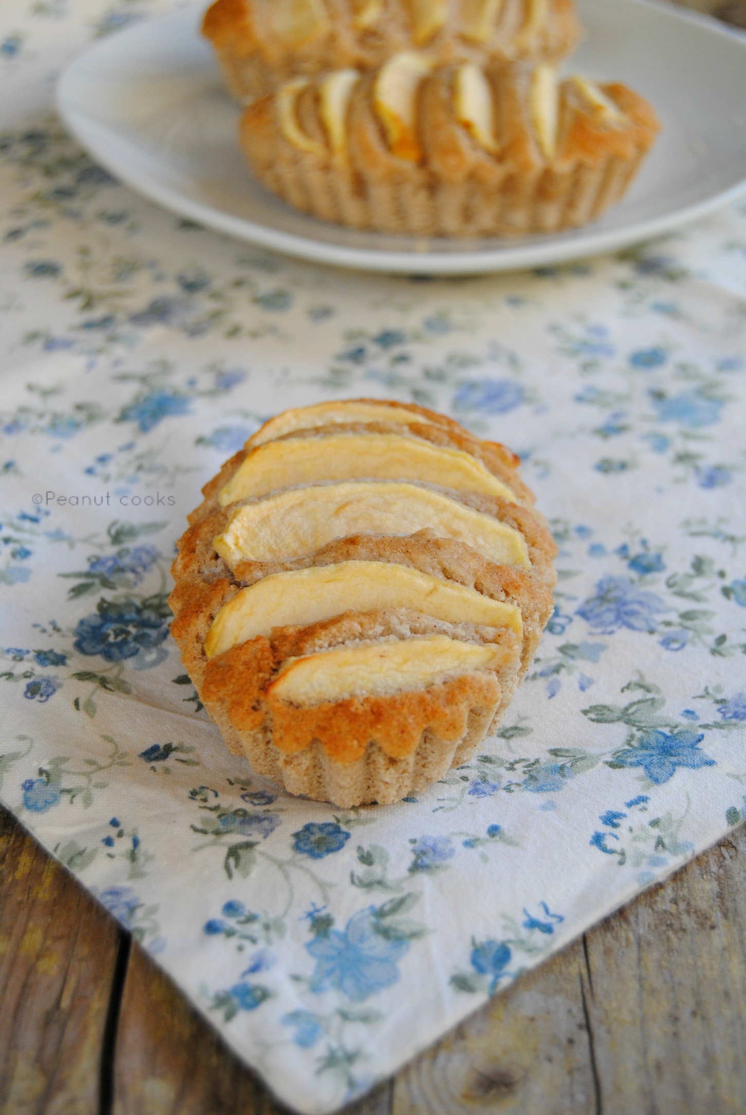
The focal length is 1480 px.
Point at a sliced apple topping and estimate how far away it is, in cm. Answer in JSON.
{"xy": [359, 516], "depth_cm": 27.2}
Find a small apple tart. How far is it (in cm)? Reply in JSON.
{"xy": [448, 148], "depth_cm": 37.7}
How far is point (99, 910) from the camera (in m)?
0.254
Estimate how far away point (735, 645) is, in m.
0.297
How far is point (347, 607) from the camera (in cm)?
25.9
